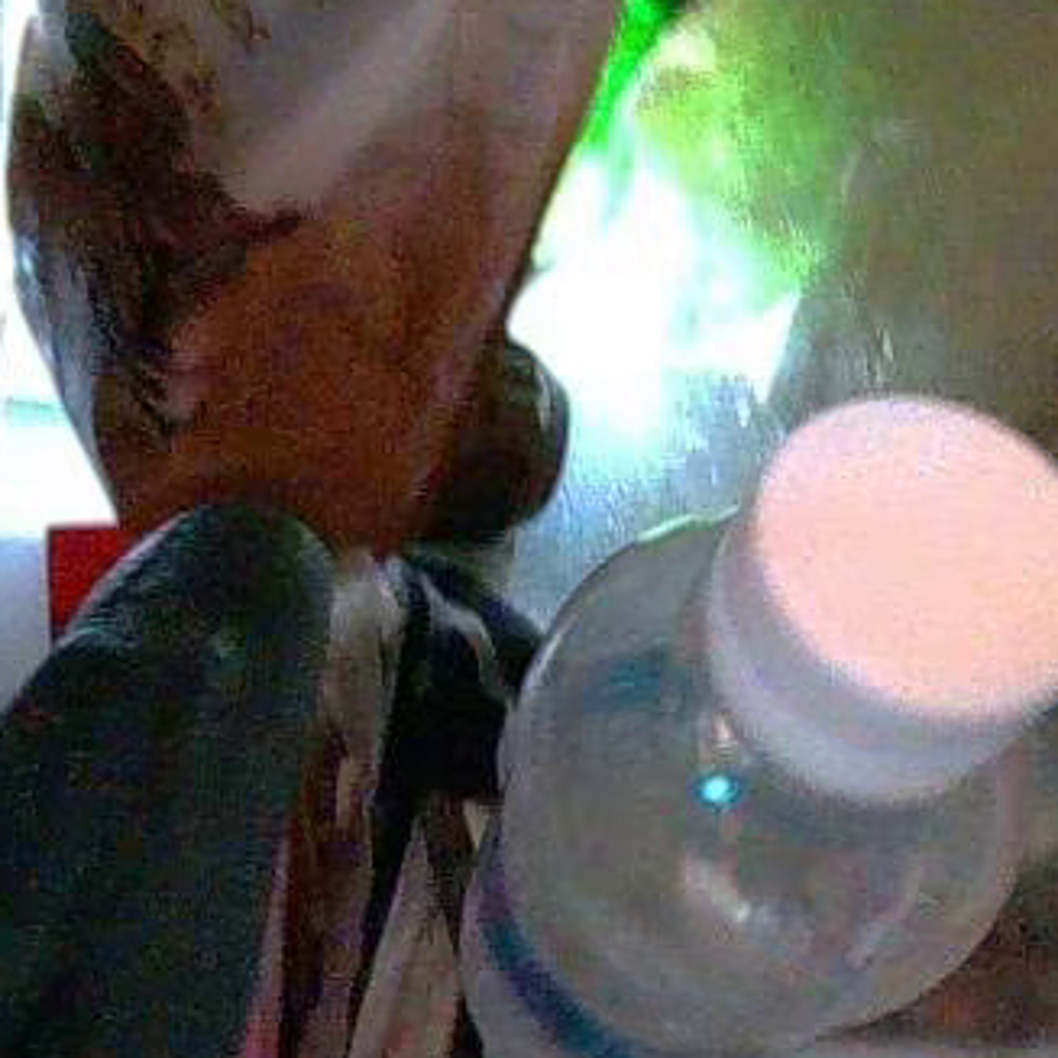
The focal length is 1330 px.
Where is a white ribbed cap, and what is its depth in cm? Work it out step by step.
Location: (907, 587)
Opposite edges: (787, 762), (1022, 433)
Apparent size = sqrt((1022 - 787)^2 + (762 - 433)^2) = 404 px
Real size ≈ 2.8 cm
Distance from the camera = focal length * real size / apparent size = 1330 * 2.8 / 404 = 9.2 cm
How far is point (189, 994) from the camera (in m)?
0.069
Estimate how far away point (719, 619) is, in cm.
9.5
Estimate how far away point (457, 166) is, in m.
0.297
